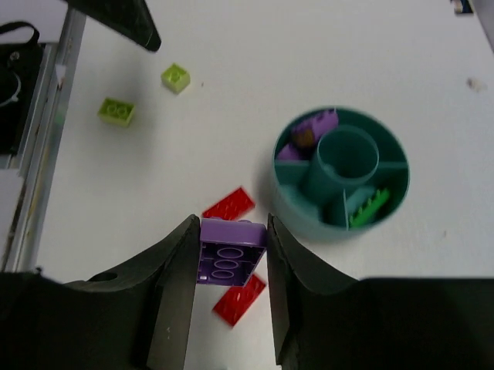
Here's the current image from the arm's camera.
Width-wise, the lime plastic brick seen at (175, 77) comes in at 38 millimeters.
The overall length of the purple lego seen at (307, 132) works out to 57 millimeters.
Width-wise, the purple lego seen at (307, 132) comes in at 25 millimeters.
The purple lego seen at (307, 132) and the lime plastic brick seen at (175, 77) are 248 millimeters apart.
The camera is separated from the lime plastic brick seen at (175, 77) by 460 millimeters.
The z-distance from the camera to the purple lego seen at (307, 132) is 322 millimeters.
